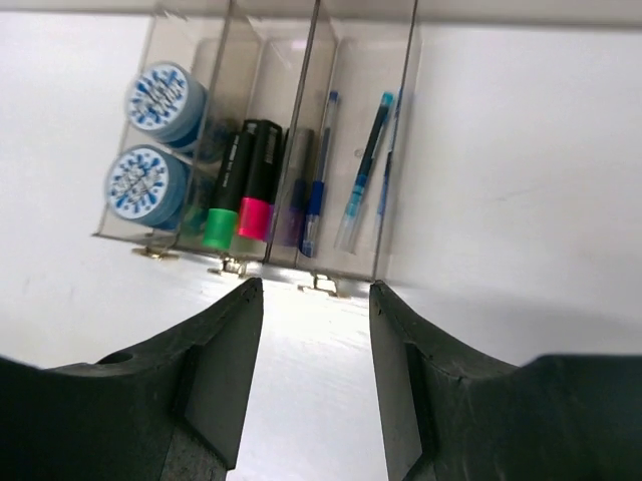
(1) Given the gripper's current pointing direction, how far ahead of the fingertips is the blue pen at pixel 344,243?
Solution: 13.0 cm.
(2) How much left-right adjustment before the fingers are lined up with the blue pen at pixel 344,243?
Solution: Right 1.7 cm.
